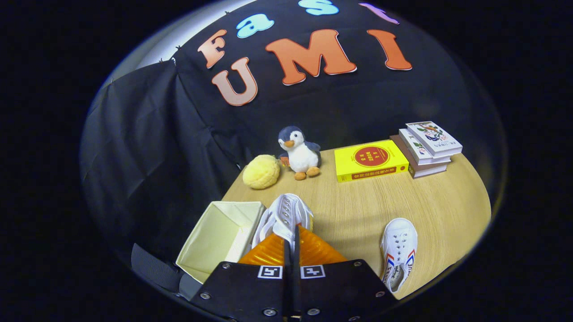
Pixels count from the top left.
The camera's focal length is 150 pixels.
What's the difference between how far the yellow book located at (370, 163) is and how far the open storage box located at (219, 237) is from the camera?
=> Approximately 10.5 cm.
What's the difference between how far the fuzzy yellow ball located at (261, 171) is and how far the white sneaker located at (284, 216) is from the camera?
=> Approximately 41.6 cm.
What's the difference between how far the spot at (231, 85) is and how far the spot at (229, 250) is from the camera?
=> Approximately 32.1 cm.
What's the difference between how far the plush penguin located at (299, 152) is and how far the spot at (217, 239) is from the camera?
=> Approximately 20.7 cm.
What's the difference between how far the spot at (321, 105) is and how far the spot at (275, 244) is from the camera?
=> Approximately 53.9 cm.
